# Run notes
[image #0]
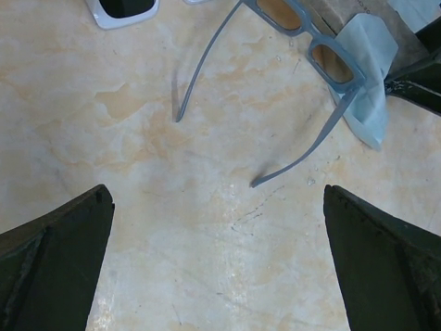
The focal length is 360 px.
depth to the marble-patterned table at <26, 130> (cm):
27.8
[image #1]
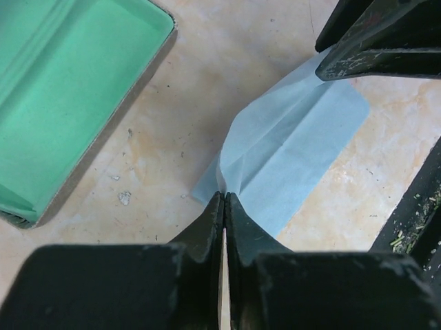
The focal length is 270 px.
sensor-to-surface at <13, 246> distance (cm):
17.1
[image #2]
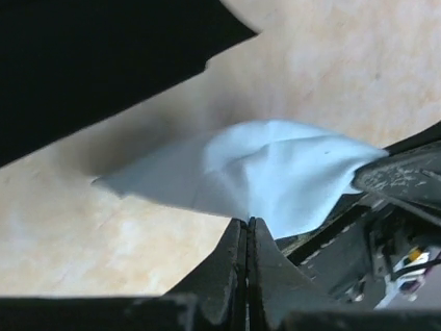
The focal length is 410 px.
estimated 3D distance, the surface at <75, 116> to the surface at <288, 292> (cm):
12.8
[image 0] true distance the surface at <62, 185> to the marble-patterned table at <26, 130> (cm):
5.1
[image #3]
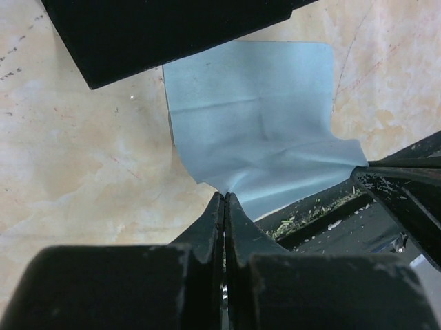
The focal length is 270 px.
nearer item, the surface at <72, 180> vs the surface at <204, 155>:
surface at <72, 180>
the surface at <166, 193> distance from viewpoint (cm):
17.3
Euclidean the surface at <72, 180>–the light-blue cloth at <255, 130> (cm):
12.0
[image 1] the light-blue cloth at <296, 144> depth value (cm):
19.3
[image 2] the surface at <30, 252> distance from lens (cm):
20.1
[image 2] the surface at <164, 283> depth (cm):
25.4
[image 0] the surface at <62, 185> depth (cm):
28.6
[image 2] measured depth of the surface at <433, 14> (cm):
44.7
